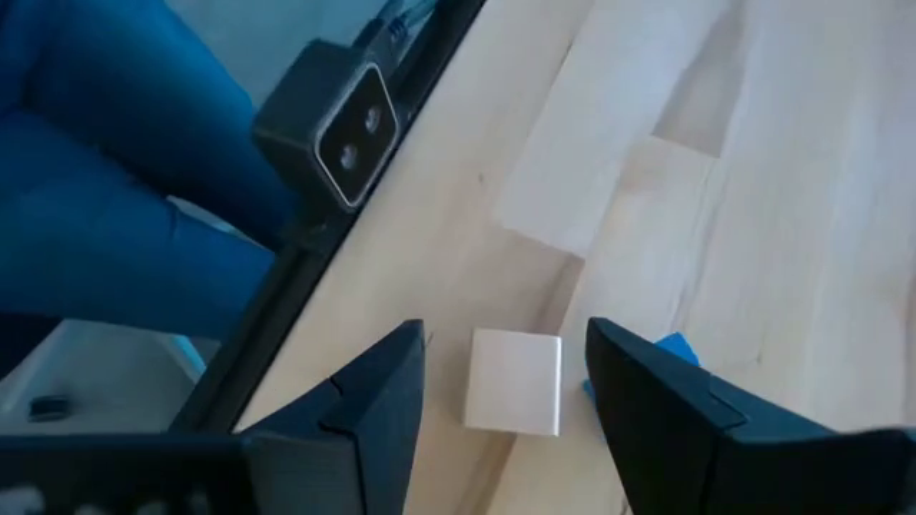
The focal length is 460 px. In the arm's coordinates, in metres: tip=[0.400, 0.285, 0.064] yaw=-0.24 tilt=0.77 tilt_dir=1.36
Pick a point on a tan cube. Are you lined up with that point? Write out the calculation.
Tan cube: at (517, 382)
Where the gripper would land, going straight down: (501, 368)
Error right in the image ≈ 0.004 m
Error up in the image ≈ -0.004 m
Image right, in the arm's axes = (cos(yaw), sin(yaw)) = (cos(-0.24), sin(-0.24)) = (0.971, -0.238)
Image up, in the arm's axes = (-sin(yaw), cos(yaw)) = (0.238, 0.971)
Move = error right · image right + error up · image up = 0.004 · (0.971, -0.238) + (-0.004) · (0.238, 0.971) = (0.003, -0.005) m
Goal = tip + move = (0.400, 0.285) + (0.003, -0.005) = (0.403, 0.280) m
Distance to move = √(0.003² + (-0.005)²) = 0.006 m
Lined up (within 0.02 m)? 0.006 < 0.02, so yes
